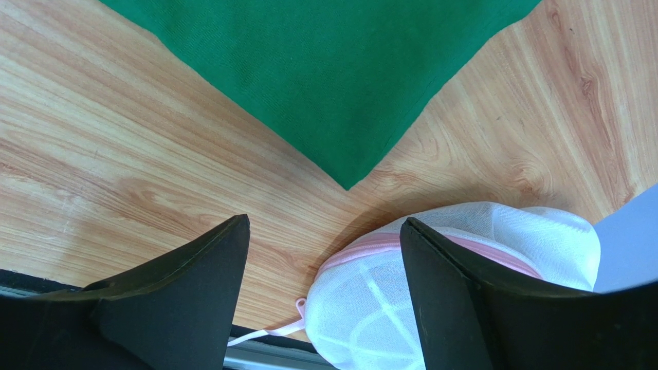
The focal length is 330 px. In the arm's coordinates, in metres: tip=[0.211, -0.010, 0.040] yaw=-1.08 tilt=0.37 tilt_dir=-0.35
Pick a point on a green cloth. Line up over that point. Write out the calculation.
Green cloth: at (334, 67)
Where the gripper would land: (308, 184)
Offset right in the picture ≈ 0.013 m
Offset up in the picture ≈ 0.060 m
Picture right, in the arm's axes = (cos(yaw), sin(yaw)) = (cos(-1.08), sin(-1.08)) = (0.471, -0.882)
Picture up, in the arm's axes = (-sin(yaw), cos(yaw)) = (0.882, 0.471)
Move = offset right × picture right + offset up × picture up = 0.013 × (0.471, -0.882) + 0.060 × (0.882, 0.471) = (0.059, 0.017) m
Goal = tip + move = (0.211, -0.010) + (0.059, 0.017) = (0.270, 0.007) m
Distance to move = √(0.059² + 0.017²) = 0.061 m
Lined up already (within 0.02 m)? 0.061 ≥ 0.02, so no
